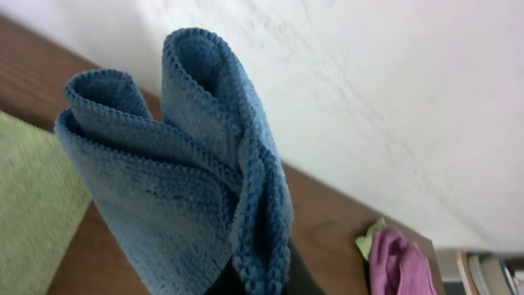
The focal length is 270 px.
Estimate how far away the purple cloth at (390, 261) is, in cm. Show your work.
True size ≈ 11.2 cm
Edges: (370, 261), (427, 261)
Apparent size = 427 - 370 = 57 px
Distance from the camera = focal length × true size / apparent size = 270 × 11.2 / 57 = 53.1 cm
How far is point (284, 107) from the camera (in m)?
0.382
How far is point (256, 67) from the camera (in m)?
0.324
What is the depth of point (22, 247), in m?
0.171
